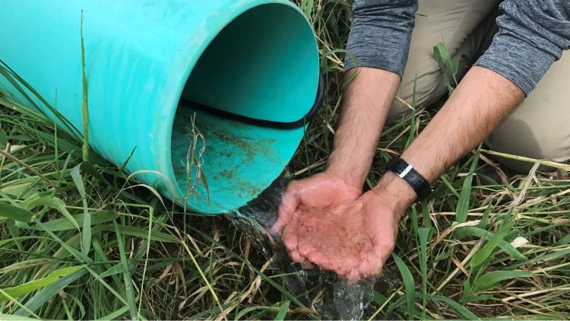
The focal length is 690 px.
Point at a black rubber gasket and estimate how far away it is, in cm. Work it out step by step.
Position in the image: (266, 122)
Opposite edges: (182, 100), (319, 108)
Span in pixels = √((319 - 182)² + (108 - 100)²) = 137 px
Real span ≈ 18.7 cm
Depth = focal length · real span / span in pixels = 690 · 18.7 / 137 = 94.2 cm
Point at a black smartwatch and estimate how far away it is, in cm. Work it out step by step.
Position in the image: (410, 177)
Opposite edges: (391, 159), (429, 195)
Span in pixels = √((429 - 391)² + (195 - 159)²) = 52 px
Real span ≈ 6.6 cm
Depth = focal length · real span / span in pixels = 690 · 6.6 / 52 = 87.6 cm
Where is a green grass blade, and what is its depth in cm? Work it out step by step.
Position in the image: (84, 100)
Opposite edges: (81, 10), (86, 160)
Span in pixels = √((86 - 81)² + (160 - 10)²) = 150 px
Real span ≈ 16.7 cm
Depth = focal length · real span / span in pixels = 690 · 16.7 / 150 = 76.8 cm
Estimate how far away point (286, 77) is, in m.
0.951
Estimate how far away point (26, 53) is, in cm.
82.1
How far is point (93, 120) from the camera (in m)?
0.780
